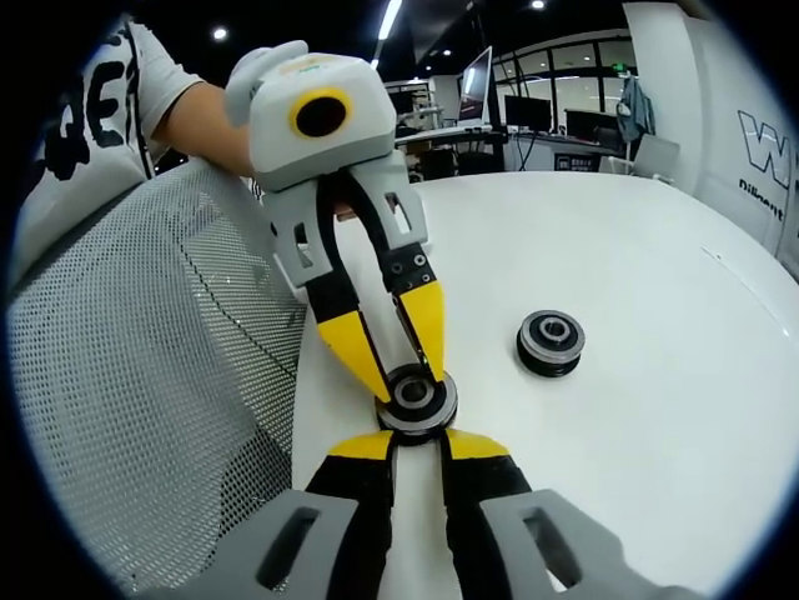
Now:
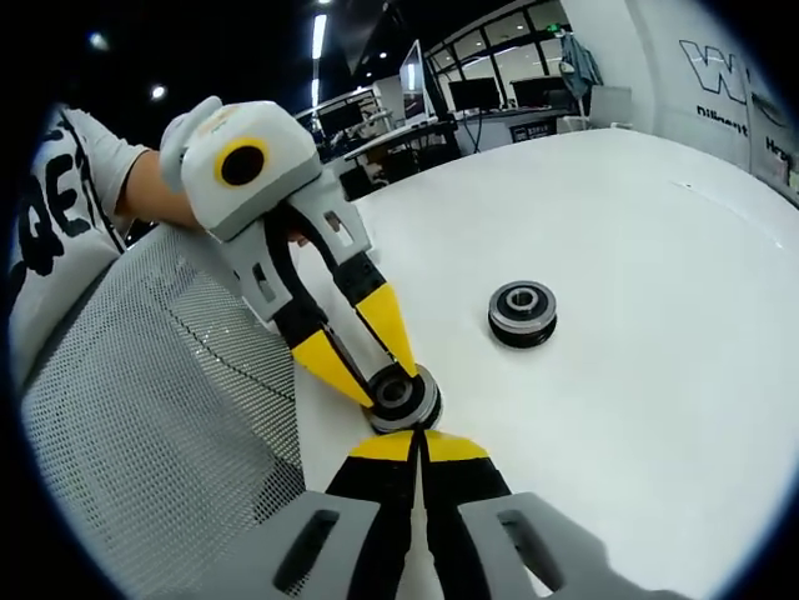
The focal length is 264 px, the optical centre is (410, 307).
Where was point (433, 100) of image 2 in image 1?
[490, 109]
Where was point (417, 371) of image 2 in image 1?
[442, 377]
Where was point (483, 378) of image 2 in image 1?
[503, 397]
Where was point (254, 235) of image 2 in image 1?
[304, 194]
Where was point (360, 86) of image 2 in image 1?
[417, 77]
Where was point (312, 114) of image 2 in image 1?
hidden
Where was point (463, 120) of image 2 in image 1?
[515, 136]
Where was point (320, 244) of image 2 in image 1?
[371, 223]
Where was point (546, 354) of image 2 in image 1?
[566, 386]
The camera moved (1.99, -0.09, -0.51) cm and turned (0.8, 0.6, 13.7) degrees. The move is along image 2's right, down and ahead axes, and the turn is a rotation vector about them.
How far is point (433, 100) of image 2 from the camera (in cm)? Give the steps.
In image 1: (490, 109)
Lens distortion: too large to triangulate
Estimated depth ~ 56.2 cm
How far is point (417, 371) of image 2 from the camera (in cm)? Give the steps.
In image 1: (442, 377)
Lens distortion: small
Without the rotation = (442, 377) rotated by (-0.8, -0.6, -13.7) degrees = (455, 372)
Shift in x = 455 - 417 = 38 px
Pixels from centre = 455 - 410 = 45 px
Depth = (focal length * move right - pixels from centre * move ahead) / shift = (264 * 1.99 - 45 * (-0.51)) / 38 = (525.36 - (-22.95)) / 38 = 548.31 / 38 = 14.4 cm
